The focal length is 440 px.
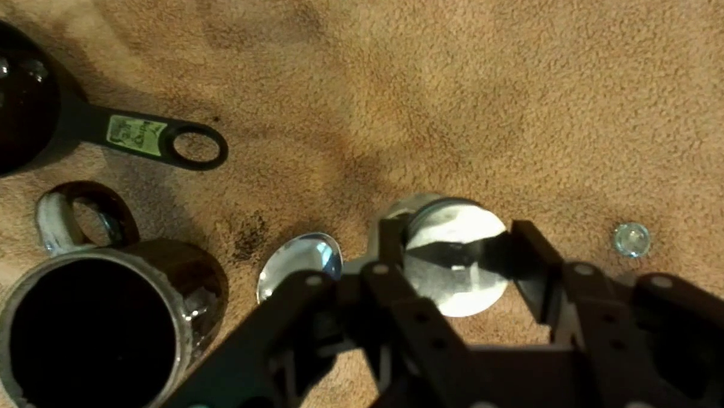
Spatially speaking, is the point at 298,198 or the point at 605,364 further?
the point at 298,198

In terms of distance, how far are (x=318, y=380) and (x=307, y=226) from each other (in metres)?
0.147

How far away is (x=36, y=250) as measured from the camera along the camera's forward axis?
0.258 m

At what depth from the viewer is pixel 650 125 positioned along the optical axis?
259 millimetres

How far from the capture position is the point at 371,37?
0.833 ft

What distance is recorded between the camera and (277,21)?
0.253m

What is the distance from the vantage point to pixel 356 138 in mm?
257

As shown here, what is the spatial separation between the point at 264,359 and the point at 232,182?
0.596 feet

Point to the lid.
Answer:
(460, 295)

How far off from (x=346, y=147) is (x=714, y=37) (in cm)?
22.8

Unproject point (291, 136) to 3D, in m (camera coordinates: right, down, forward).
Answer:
(-0.041, -0.039, 0.257)

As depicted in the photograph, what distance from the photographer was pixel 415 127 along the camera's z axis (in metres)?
0.251

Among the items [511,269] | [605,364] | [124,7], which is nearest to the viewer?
[605,364]

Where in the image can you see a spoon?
(300, 263)

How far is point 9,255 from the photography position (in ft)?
0.850

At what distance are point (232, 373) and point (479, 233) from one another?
11.3cm

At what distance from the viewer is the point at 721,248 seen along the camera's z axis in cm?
26.3

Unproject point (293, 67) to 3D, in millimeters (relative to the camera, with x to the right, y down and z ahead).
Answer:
(-39, -79, 254)

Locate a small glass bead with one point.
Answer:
[632,239]

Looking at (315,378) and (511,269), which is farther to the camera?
(511,269)

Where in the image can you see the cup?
(408,204)
